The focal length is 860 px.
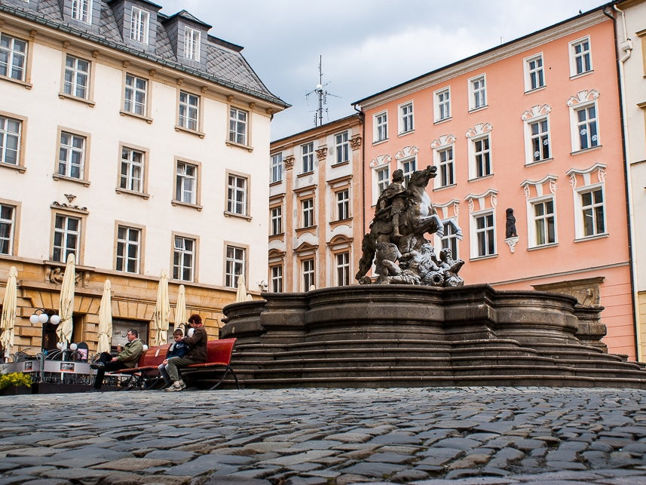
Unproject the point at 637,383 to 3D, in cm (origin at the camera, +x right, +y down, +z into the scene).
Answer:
(532, 239, 1453)

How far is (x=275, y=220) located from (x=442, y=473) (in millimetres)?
42367

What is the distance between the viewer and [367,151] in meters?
41.2

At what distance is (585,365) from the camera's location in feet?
48.3

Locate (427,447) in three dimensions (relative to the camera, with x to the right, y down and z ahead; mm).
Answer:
(625, 1231, 5178)

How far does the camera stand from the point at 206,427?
648cm

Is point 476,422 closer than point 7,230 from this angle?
Yes

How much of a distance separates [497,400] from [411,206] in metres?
8.58

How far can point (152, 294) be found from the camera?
32457mm

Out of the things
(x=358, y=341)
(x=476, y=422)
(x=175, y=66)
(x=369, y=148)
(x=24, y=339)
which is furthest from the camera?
(x=369, y=148)

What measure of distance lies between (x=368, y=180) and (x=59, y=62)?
1535 centimetres

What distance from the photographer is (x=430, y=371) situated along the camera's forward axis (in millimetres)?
13309

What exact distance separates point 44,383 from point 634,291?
20.2 m

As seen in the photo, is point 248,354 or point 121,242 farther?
point 121,242

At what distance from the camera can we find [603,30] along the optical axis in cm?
3226

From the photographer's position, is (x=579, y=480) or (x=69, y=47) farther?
(x=69, y=47)

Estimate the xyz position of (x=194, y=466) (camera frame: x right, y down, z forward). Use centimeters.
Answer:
(-65, 114, 441)

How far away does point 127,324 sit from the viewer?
3155 centimetres

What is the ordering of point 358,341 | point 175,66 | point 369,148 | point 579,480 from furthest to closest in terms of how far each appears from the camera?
point 369,148
point 175,66
point 358,341
point 579,480

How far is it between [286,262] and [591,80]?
18.8 m

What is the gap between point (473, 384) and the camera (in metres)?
13.0

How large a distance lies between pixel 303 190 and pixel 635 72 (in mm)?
18851

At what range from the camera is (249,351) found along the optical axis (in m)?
15.2
